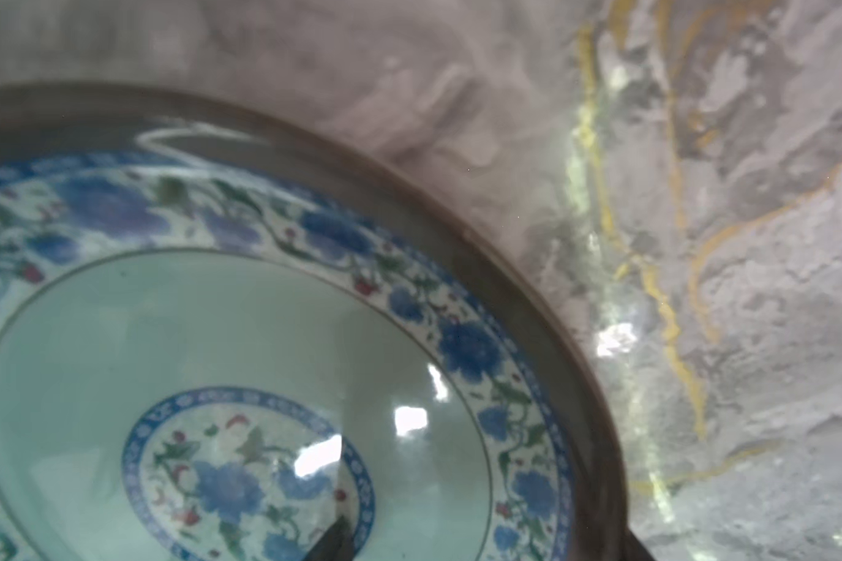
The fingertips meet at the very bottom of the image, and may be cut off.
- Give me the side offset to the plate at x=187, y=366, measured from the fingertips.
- 2.3 inches to the left
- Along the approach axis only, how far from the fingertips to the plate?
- around 0.3 inches
